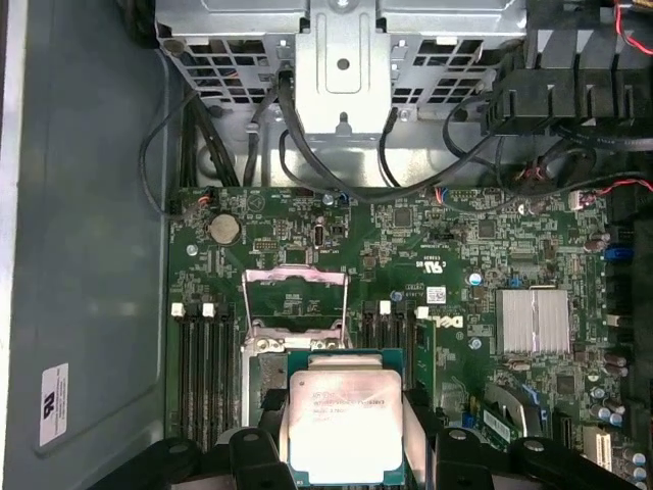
- how far the metal drive cage at column 342, row 52 from the finned heat sink at column 533, row 320
A. 7.7 centimetres
B. 20.4 centimetres
C. 33.3 centimetres
D. 12.5 centimetres
- B
- How far away does the spot at column 560, row 34 sit from the point where this was shot?
A. 20.4 centimetres
B. 44.1 centimetres
- A
- Estimate depth: the spot at column 597, row 217.
A. 9.9 centimetres
B. 46.7 centimetres
C. 16.6 centimetres
D. 27.9 centimetres
- D
- Say the depth of the cpu cover at column 297, row 298.
A. 27.8 centimetres
B. 17.4 centimetres
C. 10.9 centimetres
D. 44.4 centimetres
- A
- What's the camera's distance to the metal drive cage at column 342, row 52?
A. 44.3 centimetres
B. 20.4 centimetres
- B
- Find the real distance, not the image one, between the spot at column 531, row 239 and the cpu cover at column 297, row 298.
A. 53.9 centimetres
B. 36.4 centimetres
C. 24.6 centimetres
D. 16.6 centimetres
- D
